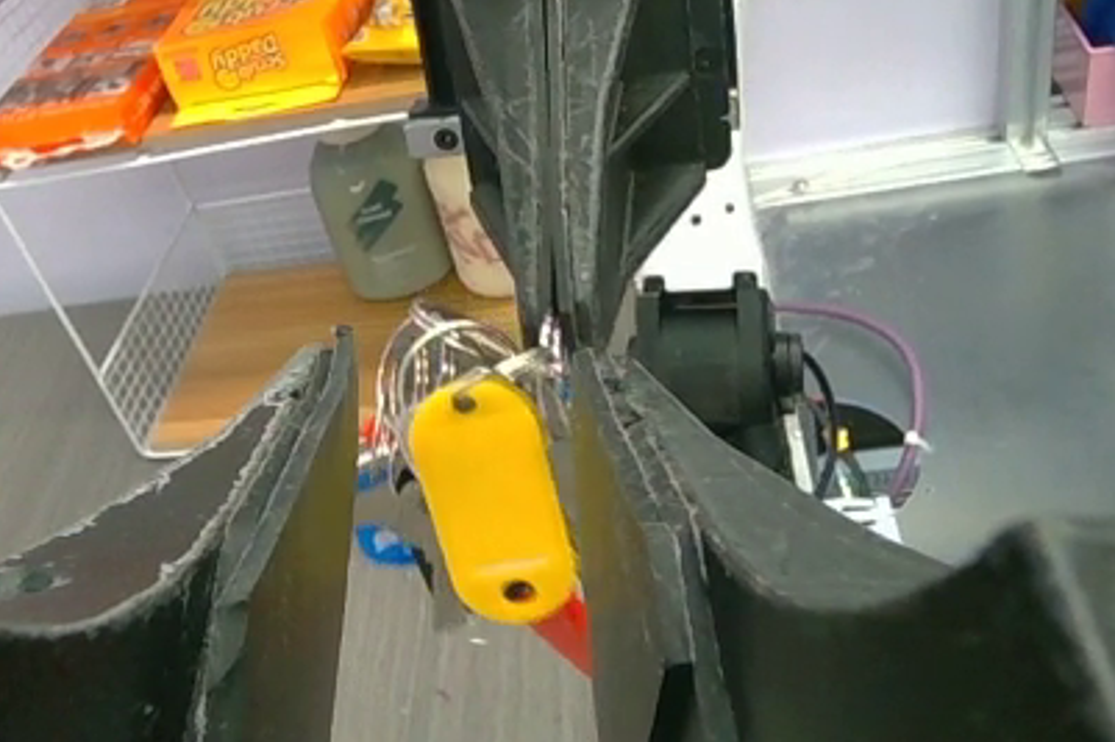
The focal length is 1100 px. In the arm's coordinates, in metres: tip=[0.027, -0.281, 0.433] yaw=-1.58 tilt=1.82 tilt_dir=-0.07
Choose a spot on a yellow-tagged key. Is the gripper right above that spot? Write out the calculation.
Yellow-tagged key: at (476, 437)
Where the gripper would land: (554, 619)
Error right in the image ~ -0.005 m
Error up in the image ~ 0.012 m
Image right, in the arm's axes = (cos(yaw), sin(yaw)) = (cos(-1.58), sin(-1.58)) = (-0.009, -1.000)
Image up, in the arm's axes = (-sin(yaw), cos(yaw)) = (1.000, -0.009)
Move = error right * image right + error up * image up = -0.005 * (-0.009, -1.000) + 0.012 * (1.000, -0.009) = (0.012, 0.005) m
New position = tip + move = (0.027, -0.281) + (0.012, 0.005) = (0.039, -0.276) m
Length of the move = sqrt(0.012**2 + 0.005**2) = 0.013 m
Lined up (within 0.02 m)? 0.013 < 0.02, so yes
